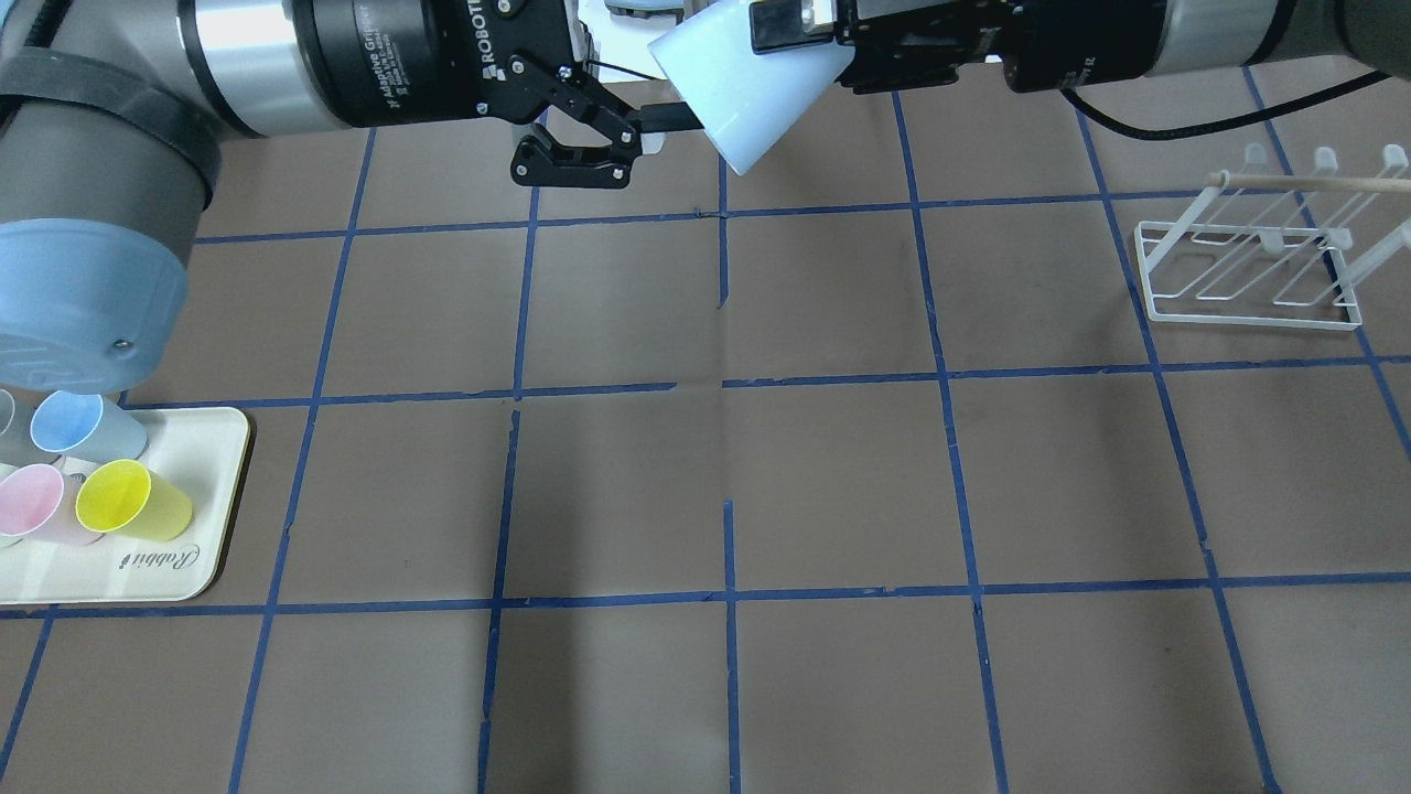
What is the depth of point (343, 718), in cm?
75.9
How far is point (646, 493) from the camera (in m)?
0.835
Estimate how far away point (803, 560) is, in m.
0.796
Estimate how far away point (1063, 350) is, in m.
0.875
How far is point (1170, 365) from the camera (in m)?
0.866
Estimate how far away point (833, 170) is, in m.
0.999
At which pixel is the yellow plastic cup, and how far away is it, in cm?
(127, 499), 82.7 cm
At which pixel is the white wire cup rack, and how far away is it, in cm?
(1292, 260), 89.0 cm
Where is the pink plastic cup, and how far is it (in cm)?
(31, 495), 82.1 cm
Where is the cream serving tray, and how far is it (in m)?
(203, 451), 0.879 m
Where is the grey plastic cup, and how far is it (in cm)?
(19, 447), 83.6 cm
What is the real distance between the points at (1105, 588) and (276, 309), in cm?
100.1
